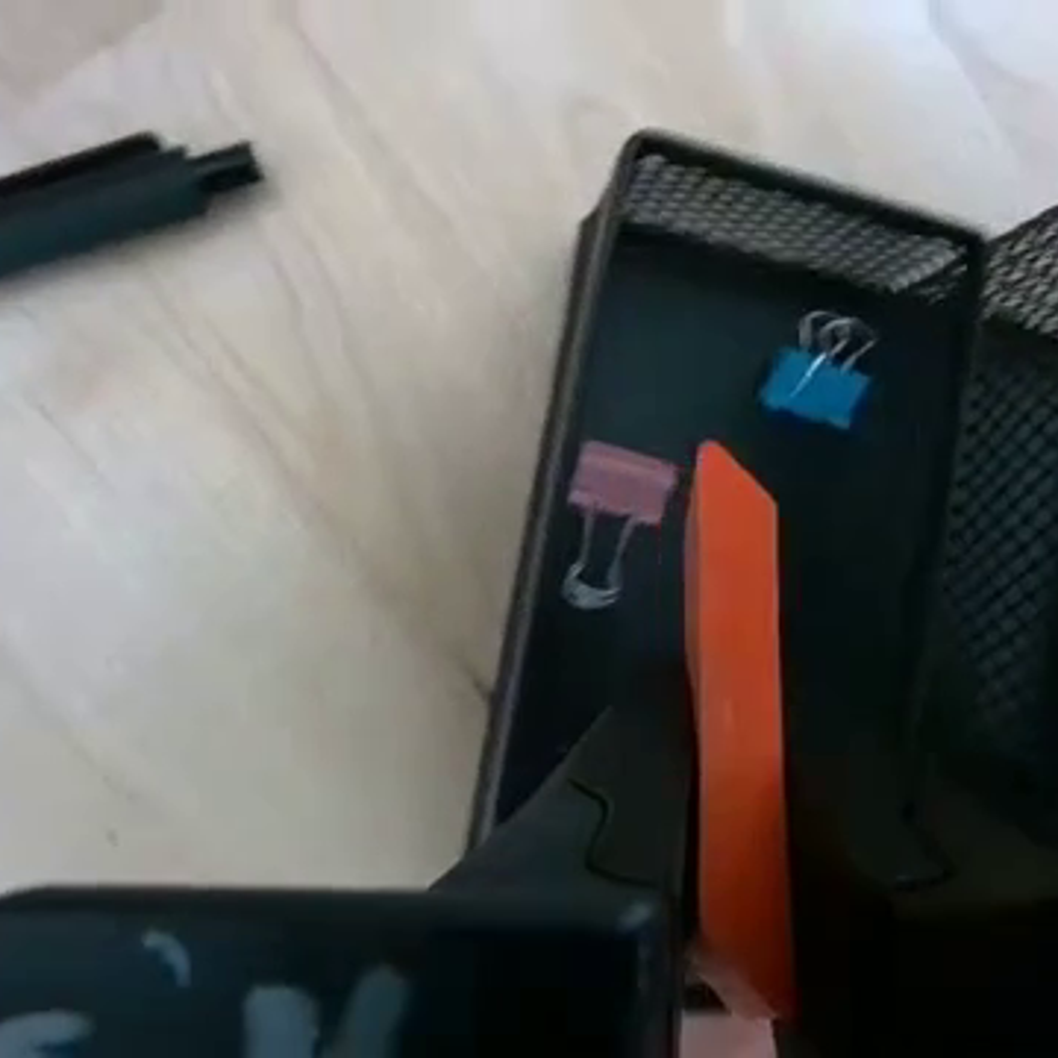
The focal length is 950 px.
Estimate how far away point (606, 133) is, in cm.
15.8
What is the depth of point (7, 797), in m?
0.141
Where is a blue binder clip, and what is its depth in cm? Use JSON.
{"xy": [812, 386], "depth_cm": 16.0}
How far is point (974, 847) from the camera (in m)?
0.064
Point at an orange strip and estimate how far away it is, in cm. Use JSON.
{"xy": [736, 656], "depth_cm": 8.6}
